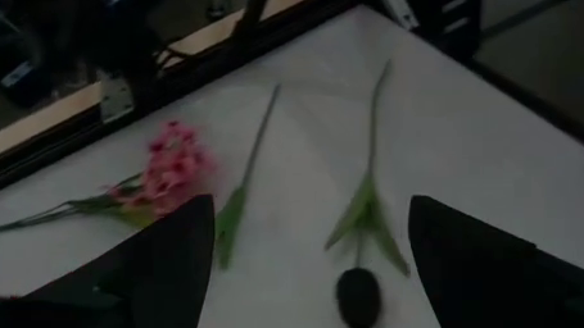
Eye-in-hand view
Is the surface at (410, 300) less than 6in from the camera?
Nope

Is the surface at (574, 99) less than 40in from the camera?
Nope

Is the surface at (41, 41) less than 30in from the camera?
Yep

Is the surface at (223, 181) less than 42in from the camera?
Yep

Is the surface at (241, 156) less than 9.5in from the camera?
Nope

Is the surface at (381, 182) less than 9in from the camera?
Nope

